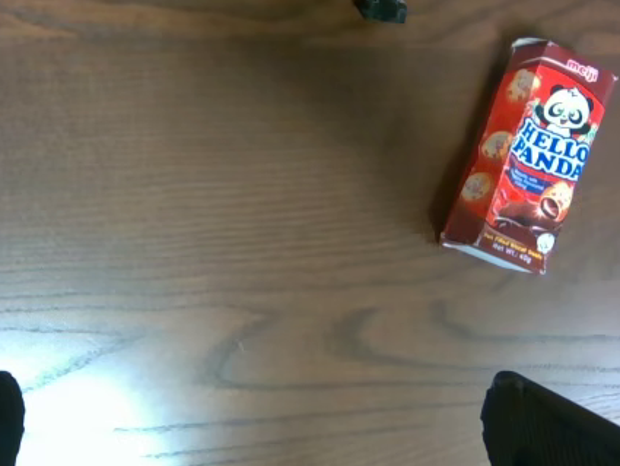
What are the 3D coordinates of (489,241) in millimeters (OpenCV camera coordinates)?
(114, 6, 322)

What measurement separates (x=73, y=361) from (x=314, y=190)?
0.616 ft

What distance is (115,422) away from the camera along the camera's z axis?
0.28 m

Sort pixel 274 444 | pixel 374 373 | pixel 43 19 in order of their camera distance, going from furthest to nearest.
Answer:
1. pixel 374 373
2. pixel 274 444
3. pixel 43 19

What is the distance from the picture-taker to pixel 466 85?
359mm

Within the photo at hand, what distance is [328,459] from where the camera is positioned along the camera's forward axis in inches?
13.36

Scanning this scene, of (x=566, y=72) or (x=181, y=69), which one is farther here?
(x=566, y=72)

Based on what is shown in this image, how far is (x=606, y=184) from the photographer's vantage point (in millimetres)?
413

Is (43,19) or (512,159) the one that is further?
(512,159)

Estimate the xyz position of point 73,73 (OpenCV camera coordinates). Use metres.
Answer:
(-0.138, -0.093, 0.263)

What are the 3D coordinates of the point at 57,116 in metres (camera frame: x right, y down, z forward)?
(-0.148, -0.068, 0.261)

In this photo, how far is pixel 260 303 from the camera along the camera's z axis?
1.028 ft

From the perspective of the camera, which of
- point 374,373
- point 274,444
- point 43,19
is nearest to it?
point 43,19

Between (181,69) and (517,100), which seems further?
(517,100)

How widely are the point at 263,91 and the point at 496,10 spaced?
18.9 centimetres

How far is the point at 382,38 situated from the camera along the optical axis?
333 mm

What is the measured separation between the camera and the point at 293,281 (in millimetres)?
321

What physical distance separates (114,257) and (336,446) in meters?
0.20

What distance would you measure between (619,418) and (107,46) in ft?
1.63

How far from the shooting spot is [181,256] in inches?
11.52

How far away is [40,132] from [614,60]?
431mm

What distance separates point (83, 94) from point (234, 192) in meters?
0.11

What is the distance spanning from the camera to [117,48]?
0.888 feet
